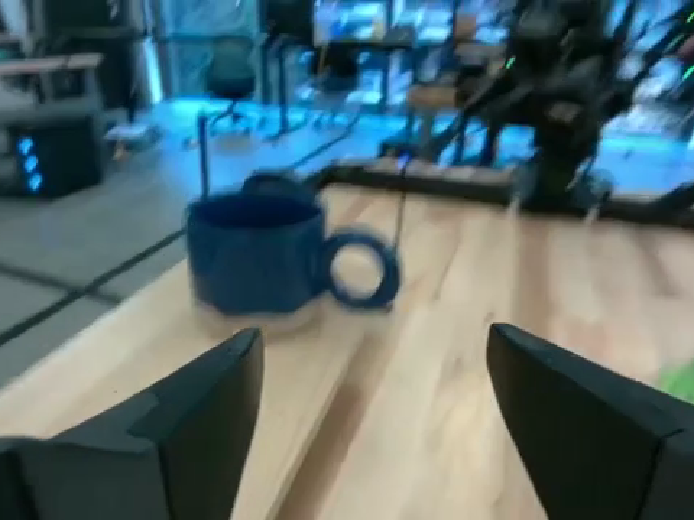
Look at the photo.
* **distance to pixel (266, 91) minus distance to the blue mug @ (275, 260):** 460 cm
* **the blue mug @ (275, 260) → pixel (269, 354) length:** 7 cm
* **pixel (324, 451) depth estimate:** 31 cm
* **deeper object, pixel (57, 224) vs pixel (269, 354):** Pixel (57, 224)
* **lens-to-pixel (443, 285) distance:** 53 cm
